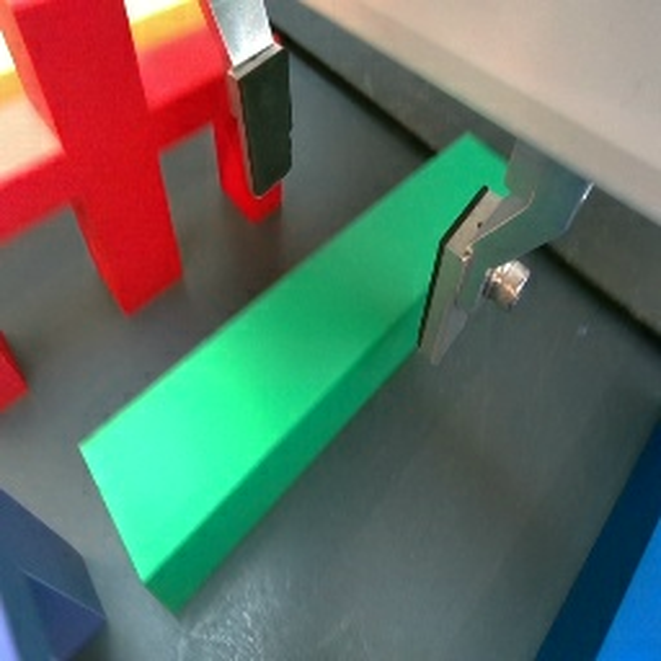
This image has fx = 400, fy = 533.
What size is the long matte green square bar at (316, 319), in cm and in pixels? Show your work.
True size ~ 19.8 cm
Edge pixels: (121, 536), (478, 142)
Size in pixels = sqrt((478 - 121)**2 + (536 - 142)**2) = 532 px
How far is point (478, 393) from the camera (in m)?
0.179
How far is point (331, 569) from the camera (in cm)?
14.1
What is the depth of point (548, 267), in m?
0.220
